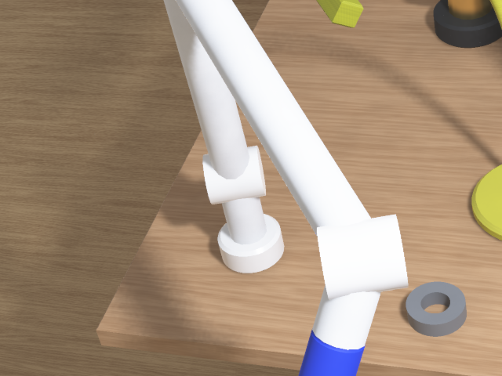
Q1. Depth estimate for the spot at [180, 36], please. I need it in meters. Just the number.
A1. 1.30

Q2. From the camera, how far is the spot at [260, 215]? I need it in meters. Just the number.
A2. 1.52

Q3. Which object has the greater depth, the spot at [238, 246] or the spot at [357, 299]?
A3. spot at [238, 246]

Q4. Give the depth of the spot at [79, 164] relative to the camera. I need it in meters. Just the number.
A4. 3.23

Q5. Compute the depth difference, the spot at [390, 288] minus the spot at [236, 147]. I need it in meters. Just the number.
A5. -0.42

